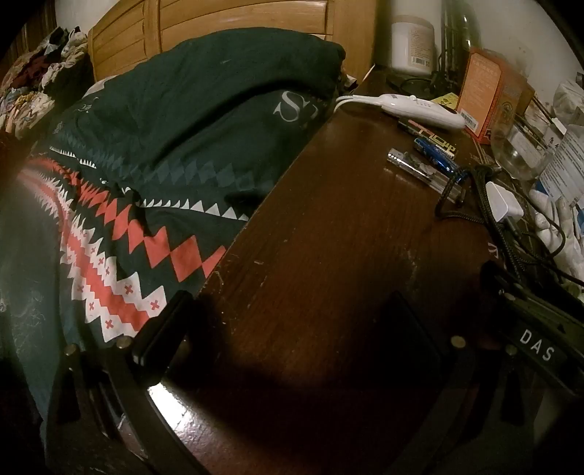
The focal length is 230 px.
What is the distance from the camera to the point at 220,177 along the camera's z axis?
188 mm

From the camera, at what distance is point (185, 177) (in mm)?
199

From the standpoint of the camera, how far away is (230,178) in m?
0.185

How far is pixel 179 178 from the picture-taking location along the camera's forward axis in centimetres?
20.1

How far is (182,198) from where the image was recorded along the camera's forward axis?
202mm

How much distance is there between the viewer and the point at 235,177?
18.3 cm

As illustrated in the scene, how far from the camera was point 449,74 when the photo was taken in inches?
8.08

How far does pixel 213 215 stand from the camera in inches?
7.47
